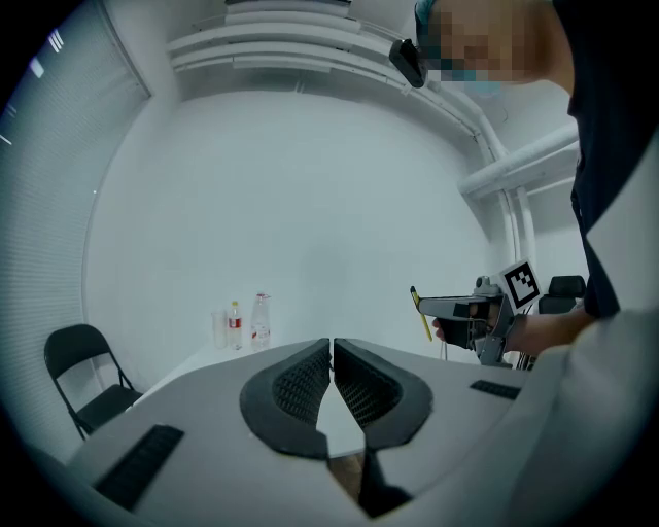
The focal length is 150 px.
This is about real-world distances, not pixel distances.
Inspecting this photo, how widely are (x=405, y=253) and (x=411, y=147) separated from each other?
1017 mm

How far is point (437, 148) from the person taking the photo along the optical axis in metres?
1.220

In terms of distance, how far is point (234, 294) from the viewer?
71.9 cm

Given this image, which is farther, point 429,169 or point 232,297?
point 429,169

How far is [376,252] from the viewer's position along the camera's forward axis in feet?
3.032

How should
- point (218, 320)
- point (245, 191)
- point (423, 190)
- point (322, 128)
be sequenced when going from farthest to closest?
1. point (423, 190)
2. point (322, 128)
3. point (245, 191)
4. point (218, 320)

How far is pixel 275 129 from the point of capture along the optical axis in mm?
854

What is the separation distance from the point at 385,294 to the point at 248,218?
911 millimetres

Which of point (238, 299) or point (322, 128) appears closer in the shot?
point (238, 299)

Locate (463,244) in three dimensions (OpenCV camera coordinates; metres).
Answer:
(1.206, -0.167, 1.147)

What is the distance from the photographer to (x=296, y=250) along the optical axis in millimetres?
815

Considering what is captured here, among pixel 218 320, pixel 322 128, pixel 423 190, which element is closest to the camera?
pixel 218 320

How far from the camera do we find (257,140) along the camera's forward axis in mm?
820

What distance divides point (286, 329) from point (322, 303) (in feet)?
0.788

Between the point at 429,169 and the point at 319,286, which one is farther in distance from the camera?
the point at 429,169

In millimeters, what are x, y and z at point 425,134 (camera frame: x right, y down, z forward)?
(1010, -1368, 1210)

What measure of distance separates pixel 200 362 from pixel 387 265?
1.241 metres

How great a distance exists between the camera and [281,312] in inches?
30.28

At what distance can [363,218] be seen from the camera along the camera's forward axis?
0.926 m

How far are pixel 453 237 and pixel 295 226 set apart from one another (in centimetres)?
128.0

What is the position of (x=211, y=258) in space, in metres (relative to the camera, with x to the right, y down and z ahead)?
(-0.630, -0.022, 0.707)

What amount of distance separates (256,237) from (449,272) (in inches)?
54.85

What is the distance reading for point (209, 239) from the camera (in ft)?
2.339
